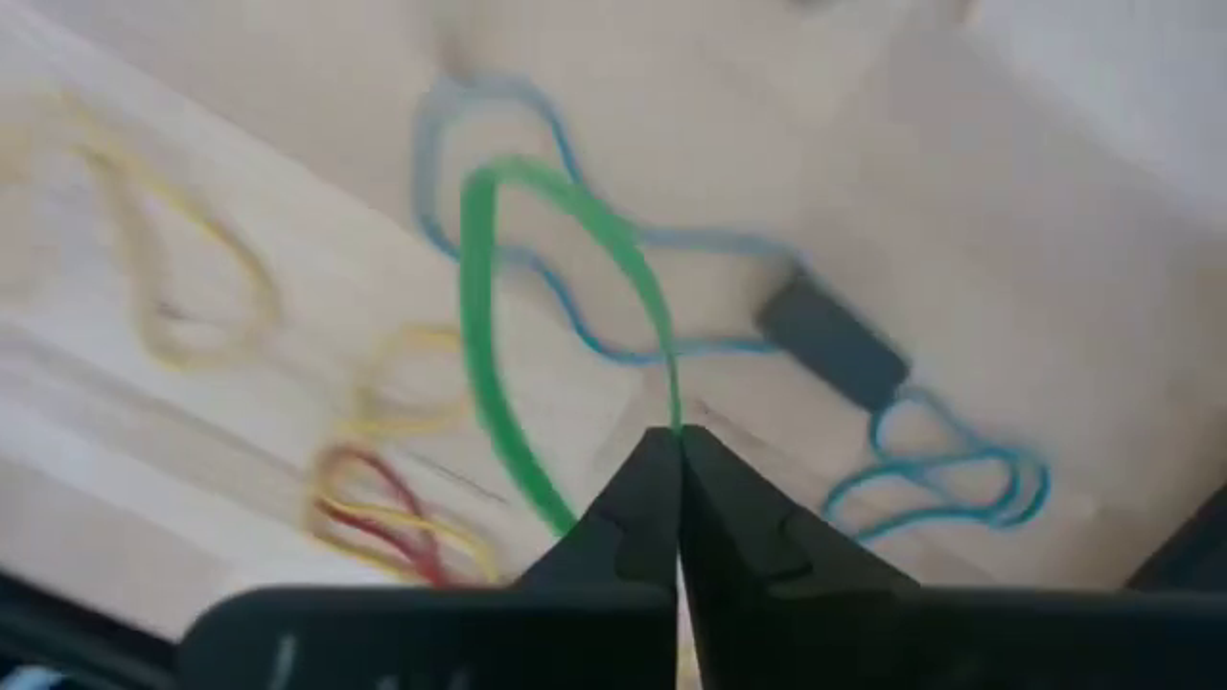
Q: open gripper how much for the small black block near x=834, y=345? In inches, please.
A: ~0.9 inches
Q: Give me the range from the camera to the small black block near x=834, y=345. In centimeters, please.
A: ~21.2 centimeters
